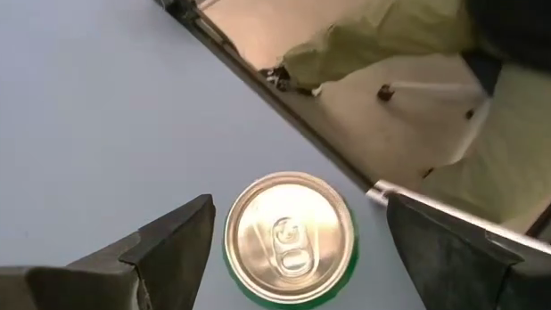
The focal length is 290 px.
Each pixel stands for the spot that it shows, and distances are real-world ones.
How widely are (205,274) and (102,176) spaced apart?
0.135m

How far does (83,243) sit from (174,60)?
199 millimetres

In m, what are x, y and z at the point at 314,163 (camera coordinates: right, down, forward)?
(0.034, 0.007, 0.252)

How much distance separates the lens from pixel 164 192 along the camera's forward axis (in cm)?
25.3

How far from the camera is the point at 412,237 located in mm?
90

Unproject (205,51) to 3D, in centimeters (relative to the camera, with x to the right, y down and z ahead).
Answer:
(-7.6, -11.3, 31.4)

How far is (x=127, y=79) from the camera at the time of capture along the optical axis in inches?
12.02

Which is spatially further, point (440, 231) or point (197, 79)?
point (197, 79)

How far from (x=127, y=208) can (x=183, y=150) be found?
70mm

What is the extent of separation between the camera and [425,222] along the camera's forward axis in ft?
0.273

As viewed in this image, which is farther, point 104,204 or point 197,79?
point 197,79

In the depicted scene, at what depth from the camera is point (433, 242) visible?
80mm

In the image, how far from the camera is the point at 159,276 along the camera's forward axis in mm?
67

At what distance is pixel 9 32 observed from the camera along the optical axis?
34.1cm

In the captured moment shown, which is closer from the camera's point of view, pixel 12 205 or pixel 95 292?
pixel 95 292

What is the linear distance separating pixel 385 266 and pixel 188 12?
0.329 meters

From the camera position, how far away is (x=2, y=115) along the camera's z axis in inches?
11.72
